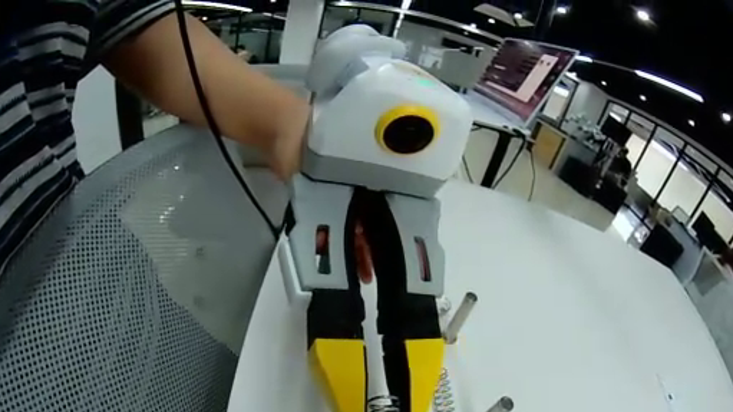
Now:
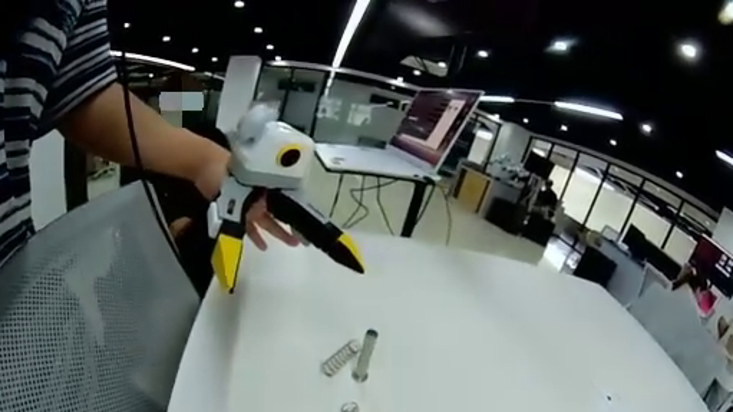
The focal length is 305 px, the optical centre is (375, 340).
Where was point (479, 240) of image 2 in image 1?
[555, 198]
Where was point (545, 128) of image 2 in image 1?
[624, 94]
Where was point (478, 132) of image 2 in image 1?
[555, 88]
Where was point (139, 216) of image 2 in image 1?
[204, 154]
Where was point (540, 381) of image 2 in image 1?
[614, 366]
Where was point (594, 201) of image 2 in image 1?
[668, 179]
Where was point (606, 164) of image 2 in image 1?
[682, 143]
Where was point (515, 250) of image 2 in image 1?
[587, 213]
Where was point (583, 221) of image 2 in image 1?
[654, 197]
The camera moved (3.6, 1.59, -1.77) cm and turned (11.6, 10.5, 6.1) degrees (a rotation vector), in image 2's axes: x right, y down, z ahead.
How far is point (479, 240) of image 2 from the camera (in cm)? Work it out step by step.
Match in image 1: (555, 198)
Lens distortion: too large to triangulate
Depth ≈ 367.9 cm
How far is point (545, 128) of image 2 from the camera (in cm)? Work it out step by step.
Match in image 1: (624, 94)
Lens distortion: too large to triangulate
Depth ≈ 432.2 cm
